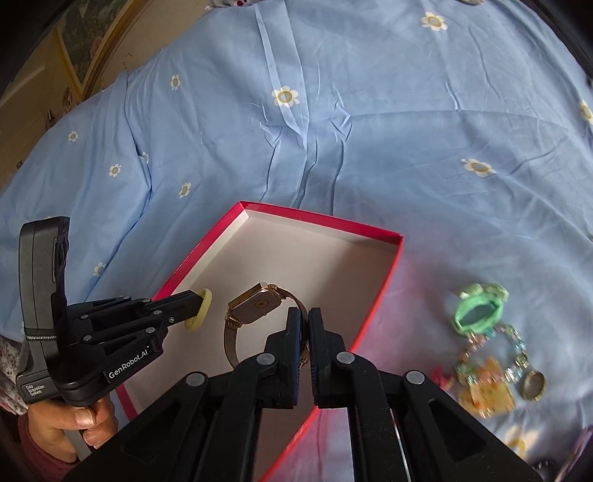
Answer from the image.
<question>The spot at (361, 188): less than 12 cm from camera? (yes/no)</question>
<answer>no</answer>
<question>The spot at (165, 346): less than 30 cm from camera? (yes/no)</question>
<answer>yes</answer>
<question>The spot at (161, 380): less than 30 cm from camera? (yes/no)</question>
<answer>yes</answer>
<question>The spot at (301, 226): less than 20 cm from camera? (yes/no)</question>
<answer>no</answer>
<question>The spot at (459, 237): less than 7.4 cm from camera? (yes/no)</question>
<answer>no</answer>
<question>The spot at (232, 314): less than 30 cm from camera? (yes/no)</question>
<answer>yes</answer>
